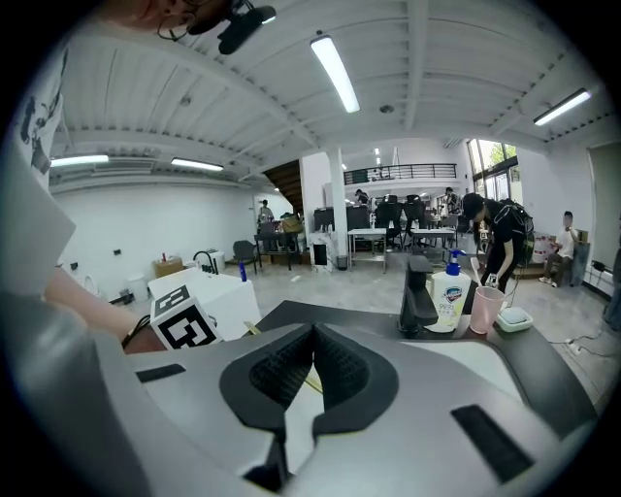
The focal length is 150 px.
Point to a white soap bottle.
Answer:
(449, 296)

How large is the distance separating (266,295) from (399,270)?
8.706 ft

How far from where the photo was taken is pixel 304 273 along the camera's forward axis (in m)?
3.309

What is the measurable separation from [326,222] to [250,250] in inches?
78.16

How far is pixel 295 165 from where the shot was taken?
391.5 cm

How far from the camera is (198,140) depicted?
2152 millimetres

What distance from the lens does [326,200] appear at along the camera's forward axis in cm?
480.7

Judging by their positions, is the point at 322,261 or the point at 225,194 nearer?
the point at 322,261

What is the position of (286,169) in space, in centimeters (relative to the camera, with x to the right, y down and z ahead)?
(-80.8, -245.3, 410.4)

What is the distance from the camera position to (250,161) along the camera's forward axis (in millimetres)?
3519

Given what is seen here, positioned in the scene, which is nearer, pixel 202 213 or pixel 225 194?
pixel 202 213

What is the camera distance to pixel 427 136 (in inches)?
82.75

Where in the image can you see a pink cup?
(486,310)

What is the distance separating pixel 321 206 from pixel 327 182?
3.009 feet

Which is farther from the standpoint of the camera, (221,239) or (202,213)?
(221,239)

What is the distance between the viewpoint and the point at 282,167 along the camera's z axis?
4.078 meters

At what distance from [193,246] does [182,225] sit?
71.1cm

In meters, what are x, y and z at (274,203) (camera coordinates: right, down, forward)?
(-1.638, -1.949, 5.873)

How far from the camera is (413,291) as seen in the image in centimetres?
27.6

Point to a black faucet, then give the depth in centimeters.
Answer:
(418,292), 27.0 centimeters
